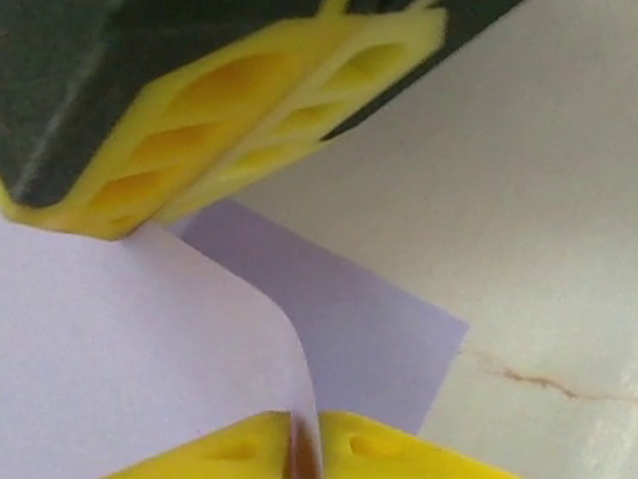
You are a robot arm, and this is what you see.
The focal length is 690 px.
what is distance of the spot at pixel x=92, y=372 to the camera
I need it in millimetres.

129 mm

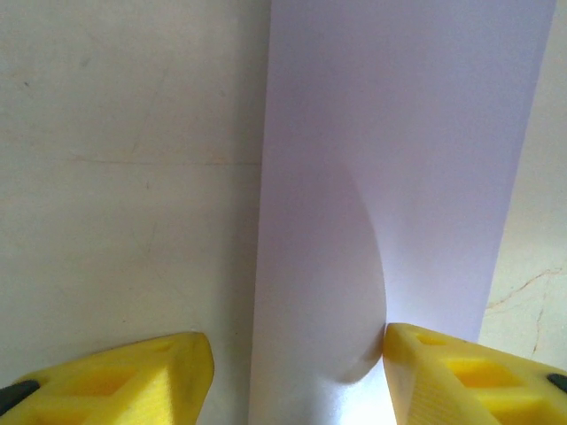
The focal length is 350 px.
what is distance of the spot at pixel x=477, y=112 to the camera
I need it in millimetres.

100 mm

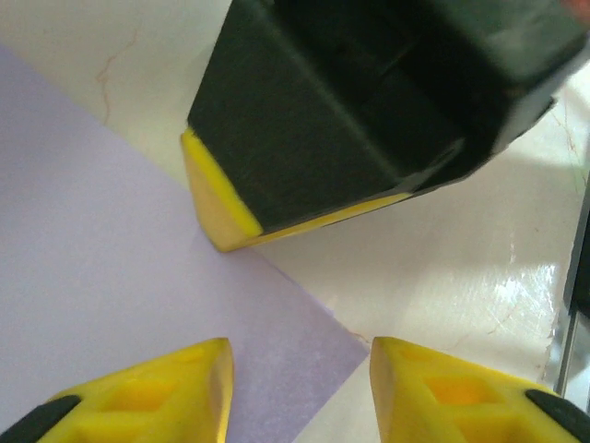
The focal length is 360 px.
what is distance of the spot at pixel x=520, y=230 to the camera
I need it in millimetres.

222 mm

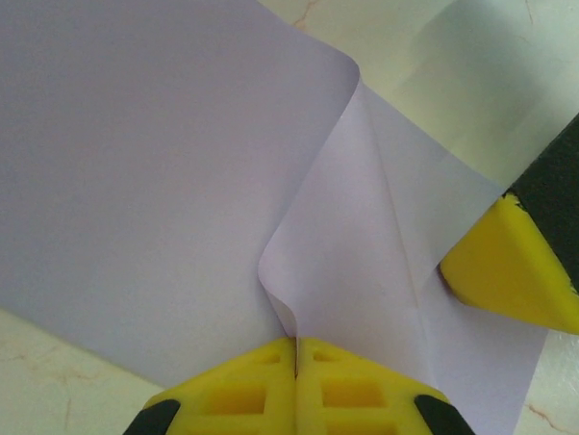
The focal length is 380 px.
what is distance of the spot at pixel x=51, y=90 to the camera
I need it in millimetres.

86 mm

